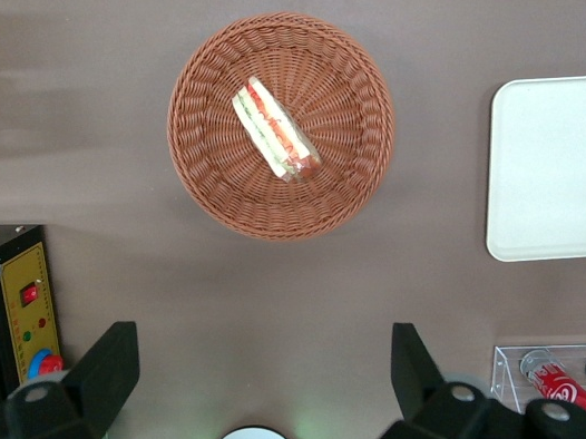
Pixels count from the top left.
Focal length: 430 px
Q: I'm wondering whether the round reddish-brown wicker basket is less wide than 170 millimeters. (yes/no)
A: no
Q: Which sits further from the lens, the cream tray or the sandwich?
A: the cream tray
